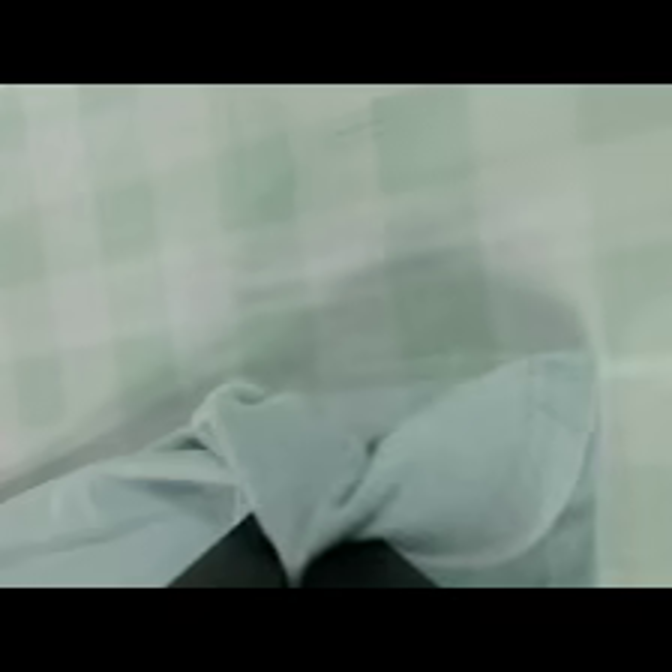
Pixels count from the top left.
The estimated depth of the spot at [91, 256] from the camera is 370 millimeters.
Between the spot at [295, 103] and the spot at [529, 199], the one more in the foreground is the spot at [529, 199].
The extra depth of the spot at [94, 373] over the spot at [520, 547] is 109 millimeters.
